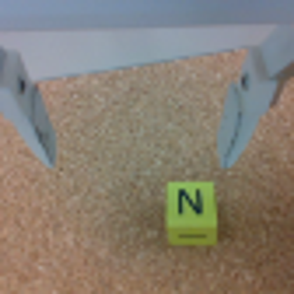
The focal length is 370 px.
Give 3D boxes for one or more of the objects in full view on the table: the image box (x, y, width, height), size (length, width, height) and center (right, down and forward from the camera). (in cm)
- yellow letter cube: [164, 182, 53, 63], [3.6, 3.5, 3.4], [3.2, 5.0, 27.2] cm

